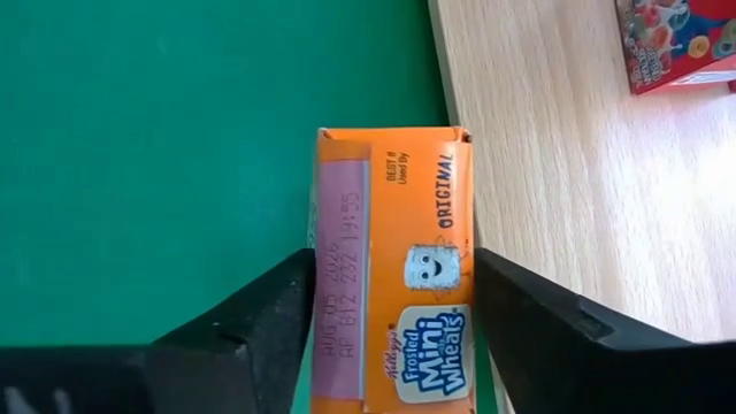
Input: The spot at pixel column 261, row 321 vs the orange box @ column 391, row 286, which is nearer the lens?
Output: The spot at pixel column 261, row 321
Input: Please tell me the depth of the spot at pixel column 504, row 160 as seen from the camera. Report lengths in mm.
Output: Roughly 178 mm
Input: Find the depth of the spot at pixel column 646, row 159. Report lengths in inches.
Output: Roughly 7.4 in
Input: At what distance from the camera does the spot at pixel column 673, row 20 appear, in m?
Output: Roughly 0.164 m
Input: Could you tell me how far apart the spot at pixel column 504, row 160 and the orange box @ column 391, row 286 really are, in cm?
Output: Roughly 11.8 cm
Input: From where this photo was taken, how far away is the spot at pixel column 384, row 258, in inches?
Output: Roughly 3.4 in
